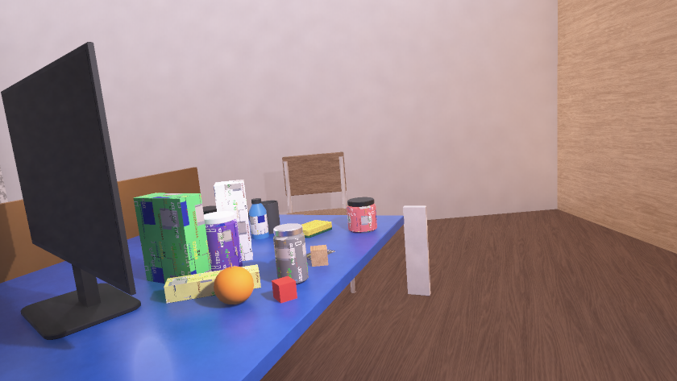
1. Estimate the true distance between the block at pixel column 319, row 255 and the sponge at pixel column 316, row 228.
about 28.3 cm
2. Depth estimate for the cube at pixel column 284, row 289, please.
about 80.3 cm
3. the depth at the jar at pixel column 361, row 215?
about 123.9 cm
4. Of the block at pixel column 319, row 255 and the sponge at pixel column 316, row 228, which lies nearer to the camera?
the block
5. Give the depth of the point at column 284, row 217 relative to the camera.
about 155.4 cm
